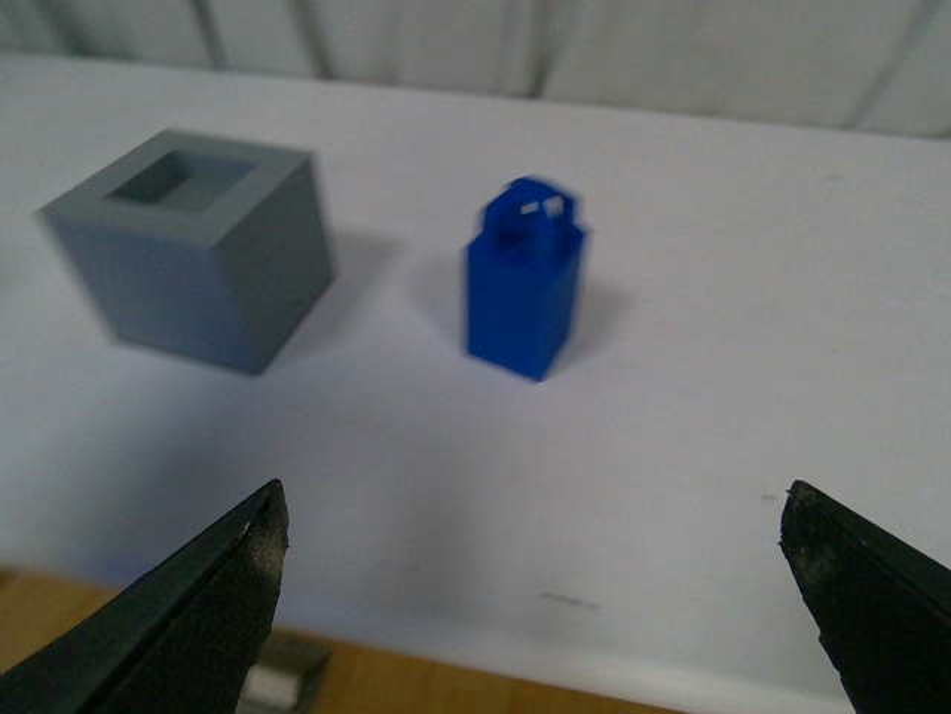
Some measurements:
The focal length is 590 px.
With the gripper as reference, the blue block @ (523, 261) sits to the right.
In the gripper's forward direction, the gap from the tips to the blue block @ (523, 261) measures 0.175 m.
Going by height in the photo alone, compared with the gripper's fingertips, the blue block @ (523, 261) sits higher.
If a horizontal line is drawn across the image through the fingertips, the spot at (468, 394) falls above it.
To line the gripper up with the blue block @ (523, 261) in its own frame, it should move 0.013 m to the right and 0.023 m down.
